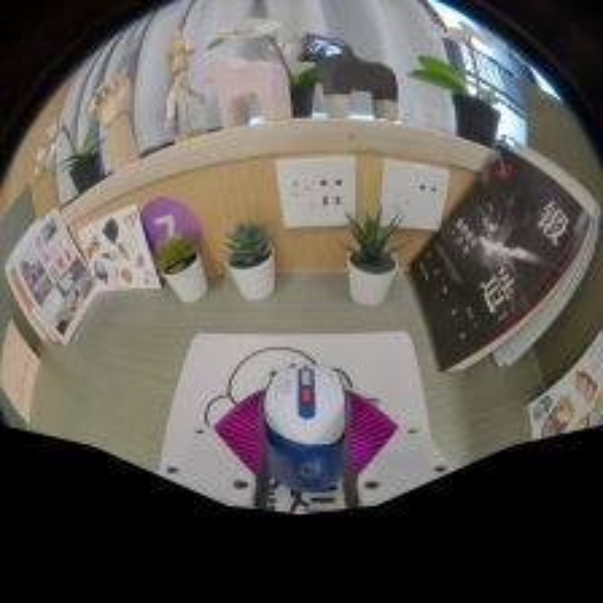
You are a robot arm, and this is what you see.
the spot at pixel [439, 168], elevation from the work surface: 6 in
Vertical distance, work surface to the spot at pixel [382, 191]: 5 in
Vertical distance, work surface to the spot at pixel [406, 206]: 4 in
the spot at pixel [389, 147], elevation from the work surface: 7 in
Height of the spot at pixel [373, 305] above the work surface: 0 in
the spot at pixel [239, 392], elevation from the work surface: 0 in
